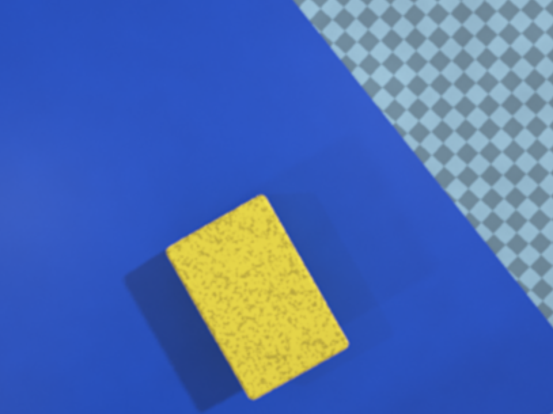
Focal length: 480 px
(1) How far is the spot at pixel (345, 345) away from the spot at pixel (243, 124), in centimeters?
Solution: 15.1
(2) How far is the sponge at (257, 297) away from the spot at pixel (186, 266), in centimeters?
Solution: 4.5
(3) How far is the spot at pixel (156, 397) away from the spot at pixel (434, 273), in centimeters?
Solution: 20.1
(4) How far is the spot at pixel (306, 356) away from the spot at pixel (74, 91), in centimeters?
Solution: 22.3
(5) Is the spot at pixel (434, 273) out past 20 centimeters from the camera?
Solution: yep
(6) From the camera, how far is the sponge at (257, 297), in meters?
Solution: 0.278
